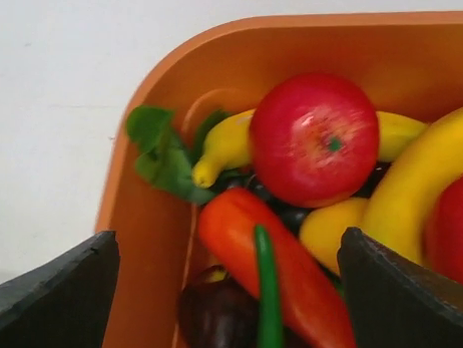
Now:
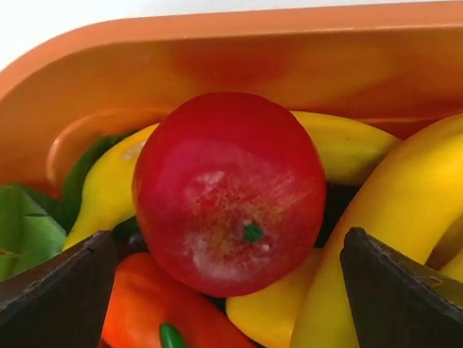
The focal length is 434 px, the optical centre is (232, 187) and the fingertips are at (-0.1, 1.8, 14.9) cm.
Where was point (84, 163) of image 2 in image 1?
[207, 126]
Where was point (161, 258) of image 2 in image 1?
[267, 169]
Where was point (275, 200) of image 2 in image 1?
[349, 126]
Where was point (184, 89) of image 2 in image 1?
[284, 76]
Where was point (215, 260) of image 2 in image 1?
[306, 165]
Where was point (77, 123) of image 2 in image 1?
[209, 94]
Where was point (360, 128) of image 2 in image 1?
[401, 117]
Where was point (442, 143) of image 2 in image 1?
[461, 117]
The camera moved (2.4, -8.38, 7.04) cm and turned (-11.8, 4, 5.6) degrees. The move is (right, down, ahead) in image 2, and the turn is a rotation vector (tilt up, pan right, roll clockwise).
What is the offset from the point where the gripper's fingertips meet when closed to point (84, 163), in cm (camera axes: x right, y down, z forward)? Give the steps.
Match in image 1: (207, 126)
Lens distortion: small
With the camera's turn undone = (207, 126) rotated by (11.8, -4, -5.6) degrees = (164, 35)
Parallax in y = 35 - 163 = -128 px
Pixels from centre = 35 - 187 = -152 px
Depth = (focal length * move down - pixels from centre * move ahead) / parallax = (434 * (-8.38) - (-152) * 7.04) / (-128) = (-3636.92 - (-1070.08)) / (-128) = -2566.84 / (-128) = 20.1 cm
Right of the camera = (x - centre x) * depth / focal length = (84 - 232) * 20.1 / 434 = -6.9 cm
Down from the camera = (y - centre y) * depth / focal length = (163 - 187) * 20.1 / 434 = -1.1 cm
From the fingertips = (right, down, depth) - fingertips = (-6.9, -1.1, 20.1) - (-0.1, 1.8, 14.9) = (-6.8, -2.9, 5.2) cm
If I closed now, would that point be between the fingertips? no
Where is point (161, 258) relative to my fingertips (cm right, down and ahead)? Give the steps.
Match in image 1: (267, 169)
Lens distortion: small
With the camera's turn undone = (267, 169) rotated by (11.8, -4, -5.6) degrees = (231, 76)
Parallax in y = 76 - 258 = -182 px
Pixels from centre = 76 - 187 = -111 px
Depth = (focal length * move down - pixels from centre * move ahead) / parallax = (434 * (-8.38) - (-111) * 7.04) / (-182) = (-3636.92 - (-781.44)) / (-182) = -2855.48 / (-182) = 15.7 cm
Right of the camera = (x - centre x) * depth / focal length = (161 - 232) * 15.7 / 434 = -2.6 cm
Down from the camera = (y - centre y) * depth / focal length = (258 - 187) * 15.7 / 434 = 2.6 cm
From the fingertips = (right, down, depth) - fingertips = (-2.6, 2.6, 15.7) - (-0.1, 1.8, 14.9) = (-2.5, 0.8, 0.8) cm
If I closed now, would that point be between the fingertips? maybe
